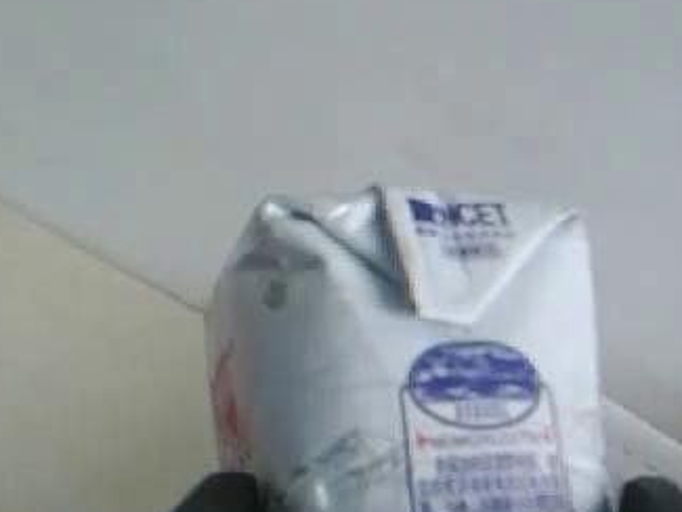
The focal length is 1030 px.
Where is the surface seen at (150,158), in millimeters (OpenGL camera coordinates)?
(-82, 42, -457)

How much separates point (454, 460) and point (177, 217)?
0.375 metres

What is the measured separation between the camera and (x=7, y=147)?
49.8 cm

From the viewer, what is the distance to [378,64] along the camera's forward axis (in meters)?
0.383

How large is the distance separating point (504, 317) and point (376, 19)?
0.283 metres

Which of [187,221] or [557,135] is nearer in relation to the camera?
[557,135]

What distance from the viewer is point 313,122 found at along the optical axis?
407mm

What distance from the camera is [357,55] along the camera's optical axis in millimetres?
385

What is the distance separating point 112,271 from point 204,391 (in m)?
0.085

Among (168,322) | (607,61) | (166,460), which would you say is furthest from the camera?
(168,322)

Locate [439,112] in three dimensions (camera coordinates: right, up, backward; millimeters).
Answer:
(36, 53, -378)

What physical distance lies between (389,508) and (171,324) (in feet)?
1.265

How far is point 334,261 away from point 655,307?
0.933 feet

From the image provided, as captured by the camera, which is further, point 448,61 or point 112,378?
point 112,378

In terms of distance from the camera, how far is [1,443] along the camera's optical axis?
40.5 cm

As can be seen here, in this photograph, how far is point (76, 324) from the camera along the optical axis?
464 millimetres

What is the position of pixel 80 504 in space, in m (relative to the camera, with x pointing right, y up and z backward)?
(-0.094, -0.091, -0.390)

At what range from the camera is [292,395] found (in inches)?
4.16

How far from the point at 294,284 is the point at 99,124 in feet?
1.221

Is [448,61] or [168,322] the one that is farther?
[168,322]

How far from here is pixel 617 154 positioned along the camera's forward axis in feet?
1.149

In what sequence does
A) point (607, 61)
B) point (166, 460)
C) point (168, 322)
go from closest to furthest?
1. point (607, 61)
2. point (166, 460)
3. point (168, 322)

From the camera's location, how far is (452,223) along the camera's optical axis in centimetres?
11.2
